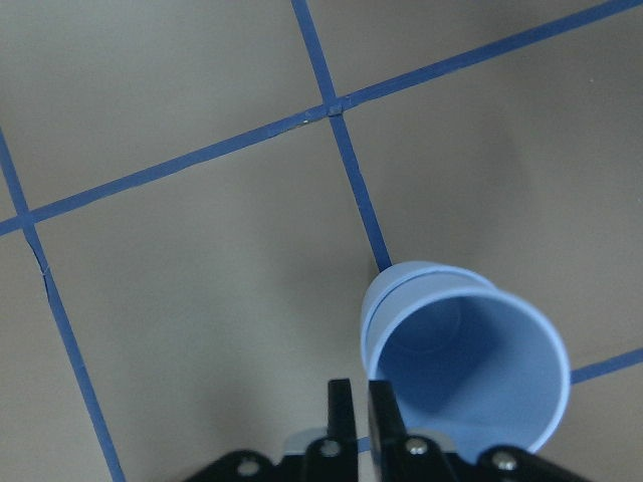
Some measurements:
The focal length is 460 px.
(1) Point column 289, row 225 is how far from the camera? Give it in cm. Round it. Tell me briefly.
Solution: Around 34 centimeters.
(2) Check: point column 5, row 128 nearer than 18 centimeters to camera? (yes/no)
Solution: no
(3) Point column 545, row 310 — depth? Give it in cm. Round it. Tell me briefly.
Solution: 33 centimeters from the camera.
(4) Which sits closer to the camera, point column 175, row 40 or point column 438, row 287, in this frame? Tell me briefly.
Solution: Point column 438, row 287 is the nearer one.
(5) What distance separates point column 495, row 396 from the camera? Give it in cm. Round it. Tell me briefly.
Solution: I'd estimate 21 centimeters.
